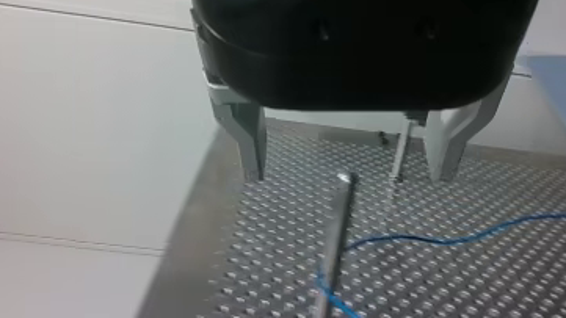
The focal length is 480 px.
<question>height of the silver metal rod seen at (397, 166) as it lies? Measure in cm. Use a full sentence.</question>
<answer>In this pose, the height of the silver metal rod seen at (397, 166) is 6.5 centimeters.</answer>
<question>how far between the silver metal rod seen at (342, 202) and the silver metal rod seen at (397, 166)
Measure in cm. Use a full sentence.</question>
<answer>Going straight from the silver metal rod seen at (342, 202) to the silver metal rod seen at (397, 166) covers 36.9 centimeters.</answer>
